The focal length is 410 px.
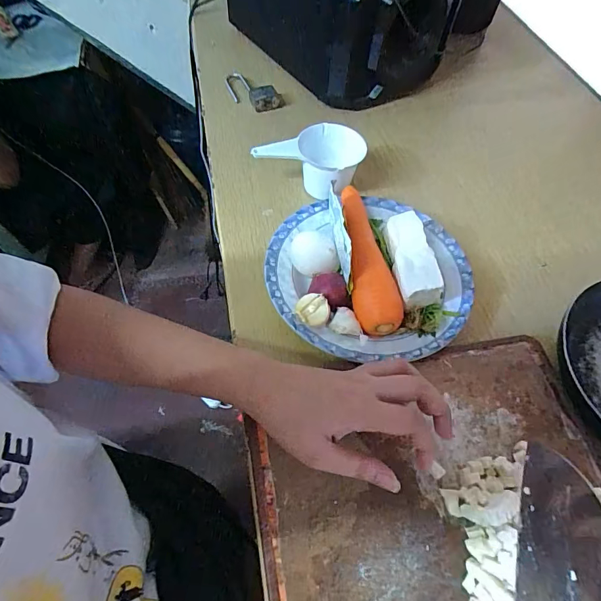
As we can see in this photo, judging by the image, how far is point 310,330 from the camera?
397 mm

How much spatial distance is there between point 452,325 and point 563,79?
0.610 metres

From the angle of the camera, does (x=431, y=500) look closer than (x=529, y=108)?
Yes

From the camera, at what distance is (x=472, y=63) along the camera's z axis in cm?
80.0

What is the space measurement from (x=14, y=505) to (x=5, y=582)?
0.117 feet

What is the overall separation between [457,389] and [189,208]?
1647 mm

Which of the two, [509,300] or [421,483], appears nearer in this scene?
[421,483]

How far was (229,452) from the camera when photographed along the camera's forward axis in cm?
131.6

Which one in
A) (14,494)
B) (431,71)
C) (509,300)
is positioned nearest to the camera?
(14,494)

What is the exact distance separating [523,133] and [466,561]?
0.746 m

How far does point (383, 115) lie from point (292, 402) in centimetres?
52.9

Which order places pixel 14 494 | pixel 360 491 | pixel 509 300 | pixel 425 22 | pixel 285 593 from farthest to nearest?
pixel 425 22 → pixel 509 300 → pixel 360 491 → pixel 285 593 → pixel 14 494

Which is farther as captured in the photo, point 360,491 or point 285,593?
point 360,491

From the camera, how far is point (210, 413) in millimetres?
1367

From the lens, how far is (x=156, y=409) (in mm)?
1367

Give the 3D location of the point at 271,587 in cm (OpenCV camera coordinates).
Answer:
(-2.1, 20.7, 29.3)

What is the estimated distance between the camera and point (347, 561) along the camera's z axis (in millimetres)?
304

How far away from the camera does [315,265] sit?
43.5 cm

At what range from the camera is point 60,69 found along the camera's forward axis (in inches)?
47.89

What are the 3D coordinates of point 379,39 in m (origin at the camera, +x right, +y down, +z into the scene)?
(0.121, -0.403, 0.628)

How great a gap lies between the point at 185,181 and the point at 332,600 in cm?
169.4

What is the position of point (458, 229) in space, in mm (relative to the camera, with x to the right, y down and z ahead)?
(205, -93, 529)

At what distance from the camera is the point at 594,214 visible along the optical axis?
2.016 feet
